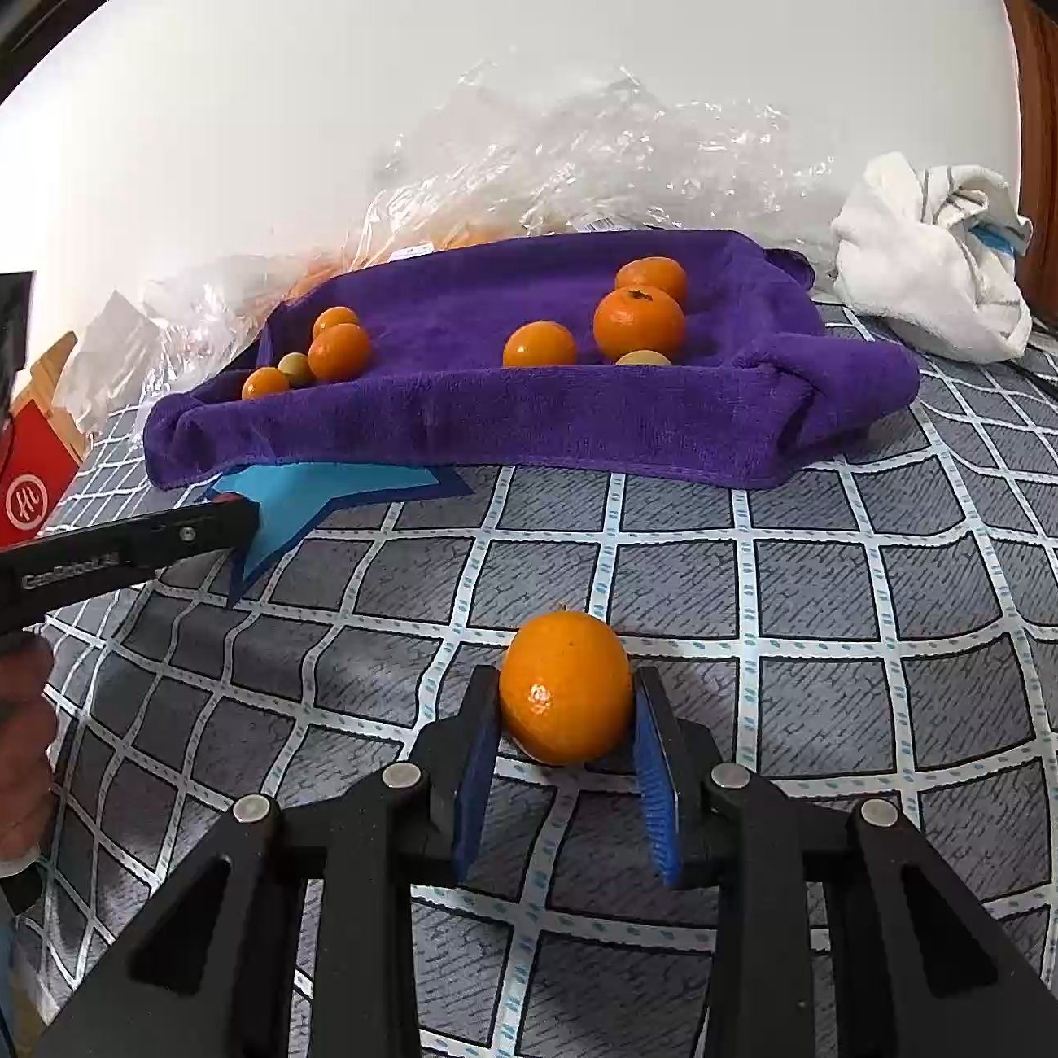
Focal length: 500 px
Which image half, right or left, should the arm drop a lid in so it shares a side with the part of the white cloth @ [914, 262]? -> right
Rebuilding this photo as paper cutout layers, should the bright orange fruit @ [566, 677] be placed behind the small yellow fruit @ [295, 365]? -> no
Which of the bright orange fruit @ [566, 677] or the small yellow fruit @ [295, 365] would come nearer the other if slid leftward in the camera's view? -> the bright orange fruit
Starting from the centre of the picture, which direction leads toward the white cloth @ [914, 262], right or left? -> right
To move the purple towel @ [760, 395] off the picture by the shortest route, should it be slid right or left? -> right
